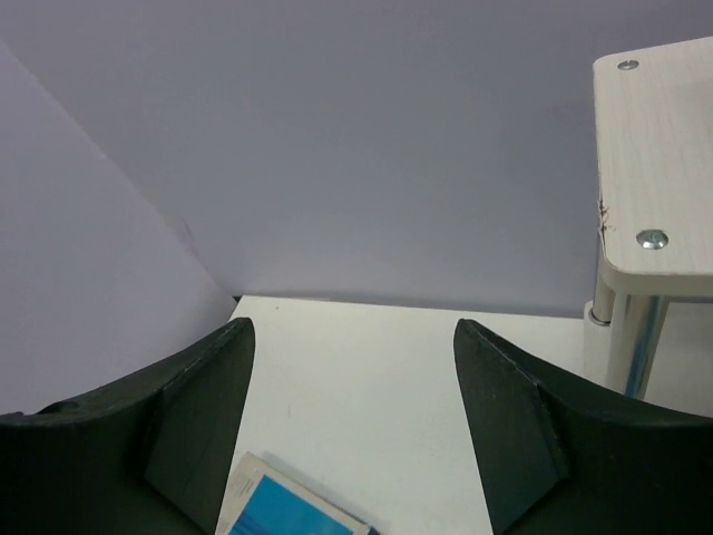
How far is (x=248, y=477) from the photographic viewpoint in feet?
1.714

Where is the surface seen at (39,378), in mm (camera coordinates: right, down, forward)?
(-388, 139, 535)

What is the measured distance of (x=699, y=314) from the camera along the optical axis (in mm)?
446

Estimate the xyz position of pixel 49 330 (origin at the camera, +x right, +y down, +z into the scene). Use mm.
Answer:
(-382, 81, 543)

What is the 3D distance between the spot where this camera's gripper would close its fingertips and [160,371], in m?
0.067

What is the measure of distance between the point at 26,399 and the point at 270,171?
1.321 ft

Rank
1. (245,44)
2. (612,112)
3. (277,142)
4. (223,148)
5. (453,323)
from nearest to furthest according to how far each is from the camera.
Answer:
(612,112) < (245,44) < (277,142) < (223,148) < (453,323)

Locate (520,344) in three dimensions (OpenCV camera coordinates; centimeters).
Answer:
(21.2, 10.0, 55.5)

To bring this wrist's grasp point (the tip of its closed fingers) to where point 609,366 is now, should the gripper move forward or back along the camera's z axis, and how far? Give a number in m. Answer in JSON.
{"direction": "forward", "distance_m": 0.128}

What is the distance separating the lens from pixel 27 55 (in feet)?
1.653

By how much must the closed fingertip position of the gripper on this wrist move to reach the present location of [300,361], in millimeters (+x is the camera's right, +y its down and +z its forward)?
(-78, 124, 507)

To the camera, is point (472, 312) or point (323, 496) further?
point (472, 312)

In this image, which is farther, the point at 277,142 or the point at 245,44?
the point at 277,142

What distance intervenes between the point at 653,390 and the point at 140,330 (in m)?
0.659

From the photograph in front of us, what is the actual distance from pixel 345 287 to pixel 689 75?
49.2 cm

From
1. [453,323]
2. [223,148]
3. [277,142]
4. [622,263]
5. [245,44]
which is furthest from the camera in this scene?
[453,323]

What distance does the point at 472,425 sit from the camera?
0.408 feet

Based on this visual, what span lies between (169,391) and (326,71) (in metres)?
0.381

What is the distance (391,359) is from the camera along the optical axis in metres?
0.605

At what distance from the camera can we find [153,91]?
0.492 m

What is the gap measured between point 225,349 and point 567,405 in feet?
0.279

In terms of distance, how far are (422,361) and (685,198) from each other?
16.63 inches

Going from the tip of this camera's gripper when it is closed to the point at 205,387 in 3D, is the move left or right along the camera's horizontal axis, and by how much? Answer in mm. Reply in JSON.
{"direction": "left", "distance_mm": 33}

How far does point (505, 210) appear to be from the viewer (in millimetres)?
463

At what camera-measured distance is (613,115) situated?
0.256 metres

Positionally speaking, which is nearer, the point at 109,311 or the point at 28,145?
the point at 28,145

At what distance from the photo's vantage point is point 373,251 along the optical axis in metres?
0.587
